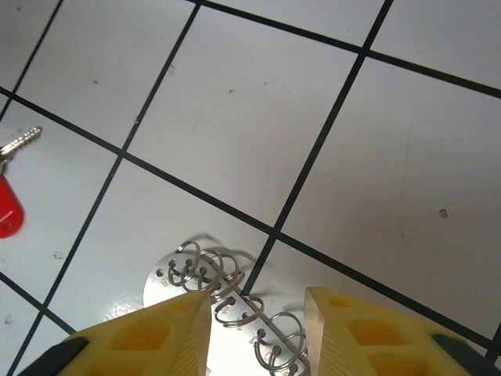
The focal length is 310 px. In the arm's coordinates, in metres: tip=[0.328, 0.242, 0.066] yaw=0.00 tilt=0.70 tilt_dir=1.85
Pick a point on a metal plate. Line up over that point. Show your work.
Metal plate: at (232, 356)
Going straight down, the gripper lands at: (283, 287)
Offset right in the picture: about -0.026 m
Offset up in the picture: about -0.032 m
Picture right, in the arm's axes = (cos(yaw), sin(yaw)) = (cos(0.00), sin(0.00)) = (1.000, 0.000)
Picture up, in the arm's axes = (-sin(yaw), cos(yaw)) = (0.000, 1.000)
Move = offset right * picture right + offset up * picture up = -0.026 * (1.000, 0.000) + (-0.032) * (0.000, 1.000) = (-0.026, -0.032) m
Target = tip + move = (0.328, 0.242) + (-0.026, -0.032) = (0.302, 0.210) m
Distance to move = sqrt((-0.026)^2 + (-0.032)^2) = 0.041 m
Lined up before moving (within 0.02 m)? 0.041 >= 0.02, so no
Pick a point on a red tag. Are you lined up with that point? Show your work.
Red tag: at (12, 211)
Going straight down, the gripper lands at: (283, 287)
Offset right in the picture: about -0.165 m
Offset up in the picture: about 0.043 m
Picture right, in the arm's axes = (cos(yaw), sin(yaw)) = (cos(0.00), sin(0.00)) = (1.000, 0.000)
Picture up, in the arm's axes = (-sin(yaw), cos(yaw)) = (0.000, 1.000)
Move = offset right * picture right + offset up * picture up = -0.165 * (1.000, 0.000) + 0.043 * (0.000, 1.000) = (-0.165, 0.043) m
Target = tip + move = (0.328, 0.242) + (-0.165, 0.043) = (0.163, 0.285) m
Distance to move = sqrt((-0.165)^2 + 0.043^2) = 0.171 m
Lined up (within 0.02 m)? 0.171 >= 0.02, so no
